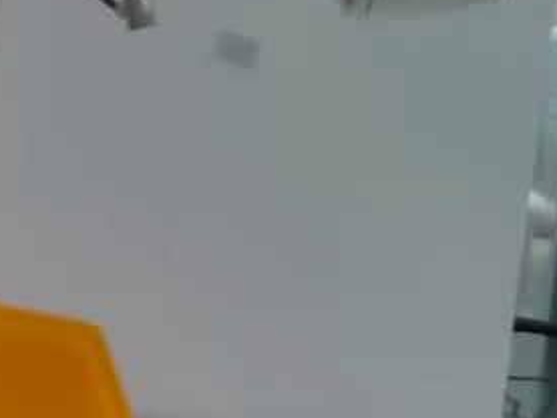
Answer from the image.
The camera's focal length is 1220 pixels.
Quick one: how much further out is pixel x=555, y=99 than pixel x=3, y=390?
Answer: The gap is 69.3 in.
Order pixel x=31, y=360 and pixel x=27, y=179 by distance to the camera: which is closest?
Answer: The closer one is pixel x=31, y=360.
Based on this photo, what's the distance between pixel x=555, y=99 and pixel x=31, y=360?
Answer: Close to 74.4 in.
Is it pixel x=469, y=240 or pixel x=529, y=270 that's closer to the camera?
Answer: Pixel x=469, y=240 is closer to the camera.
